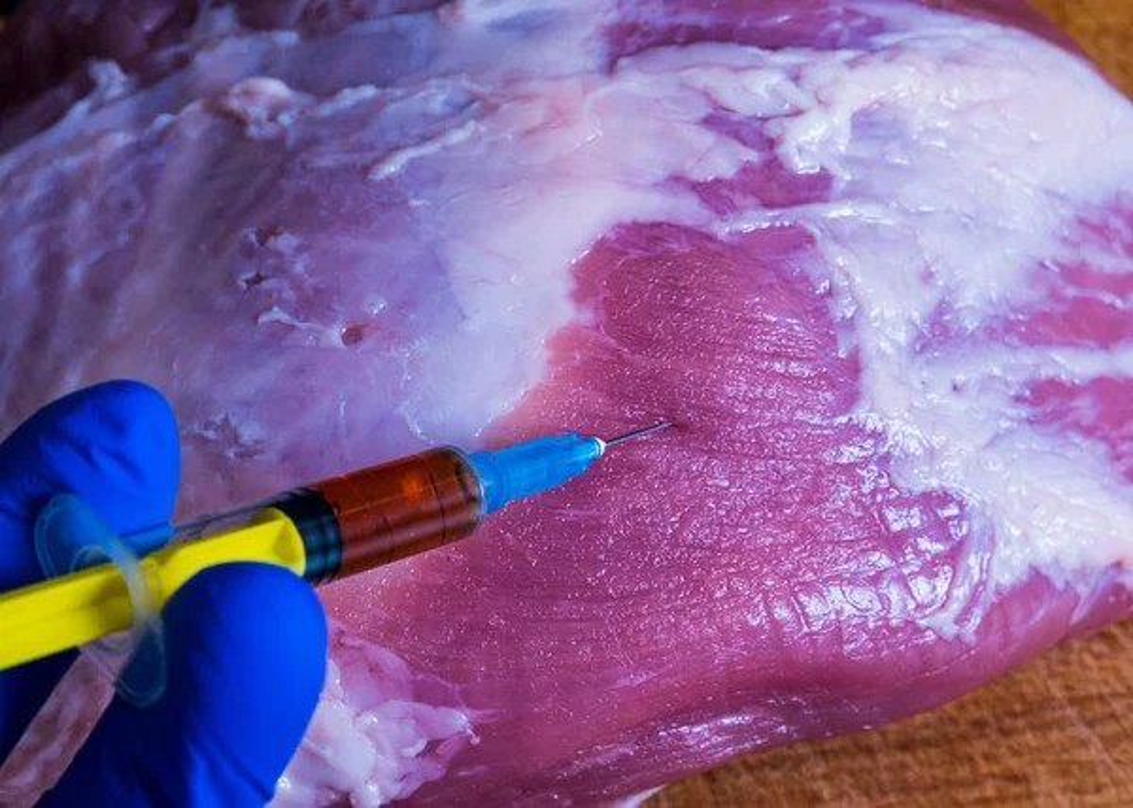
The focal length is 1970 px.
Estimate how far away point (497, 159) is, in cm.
33.2
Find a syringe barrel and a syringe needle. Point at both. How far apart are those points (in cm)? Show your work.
Syringe barrel: pixel (386, 512), depth ≈ 27.3 cm
Syringe needle: pixel (637, 433), depth ≈ 31.3 cm
Difference across the image ≈ 3.8 cm
Depth difference = 31.3 - 27.3 = 4.0 cm
Total distance = sqrt(difference across the image^2 + depth difference^2) = sqrt(3.8^2 + 4.0^2) = 5.5 cm
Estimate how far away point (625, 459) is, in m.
0.318
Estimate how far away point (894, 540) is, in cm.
32.5
